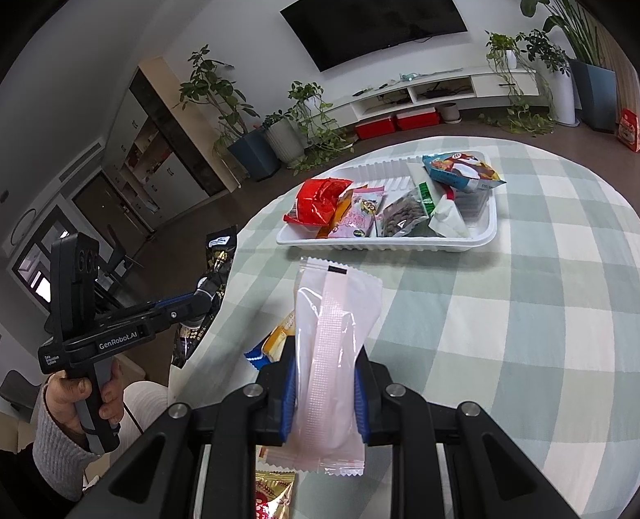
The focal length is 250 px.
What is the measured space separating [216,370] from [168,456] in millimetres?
241

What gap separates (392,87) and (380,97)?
10.07 inches

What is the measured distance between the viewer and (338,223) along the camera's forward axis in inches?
11.53

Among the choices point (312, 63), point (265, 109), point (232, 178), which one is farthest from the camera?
point (232, 178)

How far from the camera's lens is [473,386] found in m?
0.13

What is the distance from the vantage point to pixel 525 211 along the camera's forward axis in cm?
20.0

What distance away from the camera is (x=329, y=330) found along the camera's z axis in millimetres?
103

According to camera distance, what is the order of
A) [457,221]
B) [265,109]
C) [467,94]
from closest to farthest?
1. [457,221]
2. [467,94]
3. [265,109]

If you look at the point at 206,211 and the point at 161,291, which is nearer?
the point at 161,291

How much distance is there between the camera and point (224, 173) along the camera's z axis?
9.381 feet

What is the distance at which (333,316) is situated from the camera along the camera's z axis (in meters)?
0.11

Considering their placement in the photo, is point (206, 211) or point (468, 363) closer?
point (468, 363)

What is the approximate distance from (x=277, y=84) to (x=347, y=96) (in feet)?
2.37

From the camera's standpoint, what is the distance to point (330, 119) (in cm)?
191.4

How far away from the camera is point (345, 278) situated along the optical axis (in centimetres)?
12.0

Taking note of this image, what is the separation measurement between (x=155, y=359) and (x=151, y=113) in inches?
119.50

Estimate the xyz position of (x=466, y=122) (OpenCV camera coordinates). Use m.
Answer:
(1.182, -1.153, 1.580)

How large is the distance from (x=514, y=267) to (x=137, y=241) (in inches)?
221.07

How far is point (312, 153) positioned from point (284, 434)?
2395 mm

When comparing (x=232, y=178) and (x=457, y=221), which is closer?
(x=457, y=221)

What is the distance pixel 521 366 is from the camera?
0.384 ft

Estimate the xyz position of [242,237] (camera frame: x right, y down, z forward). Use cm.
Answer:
(-15.2, -4.5, 47.3)

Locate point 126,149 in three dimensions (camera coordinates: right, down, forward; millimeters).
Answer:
(-3270, -1955, 3025)
